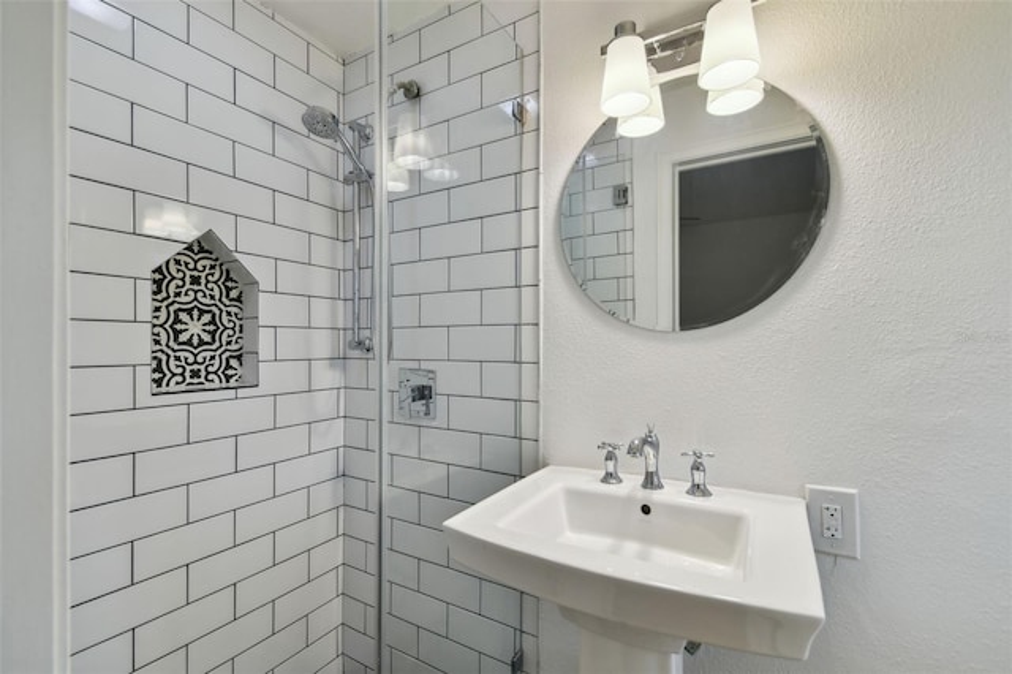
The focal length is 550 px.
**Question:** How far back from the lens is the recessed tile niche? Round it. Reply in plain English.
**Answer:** Its depth is about 132 centimeters.

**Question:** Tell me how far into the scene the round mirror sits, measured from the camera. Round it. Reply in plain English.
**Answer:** Estimated at 115 centimeters.

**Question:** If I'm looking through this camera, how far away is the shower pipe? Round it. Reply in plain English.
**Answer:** I'd say 152 centimeters.

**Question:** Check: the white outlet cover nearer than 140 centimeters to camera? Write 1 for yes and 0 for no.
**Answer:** 1

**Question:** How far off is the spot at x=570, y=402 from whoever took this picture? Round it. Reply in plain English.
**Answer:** Estimated at 127 centimeters.

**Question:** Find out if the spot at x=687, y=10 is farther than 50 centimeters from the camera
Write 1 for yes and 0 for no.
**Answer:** 1

